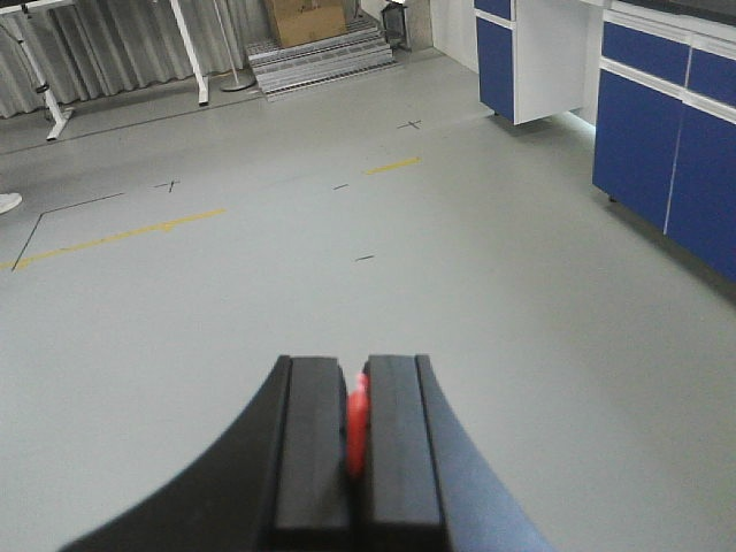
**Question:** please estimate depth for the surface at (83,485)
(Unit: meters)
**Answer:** 1.38 m.

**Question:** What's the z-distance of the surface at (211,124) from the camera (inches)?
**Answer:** It's 138 in away.

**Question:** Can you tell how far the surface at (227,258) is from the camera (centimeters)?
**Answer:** About 216 cm from the camera.

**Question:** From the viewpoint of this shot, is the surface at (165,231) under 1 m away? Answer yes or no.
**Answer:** no

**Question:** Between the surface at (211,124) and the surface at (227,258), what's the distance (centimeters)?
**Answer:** Straight line: 162 cm.

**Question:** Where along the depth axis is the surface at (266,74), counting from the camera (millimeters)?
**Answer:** 3792 mm from the camera.

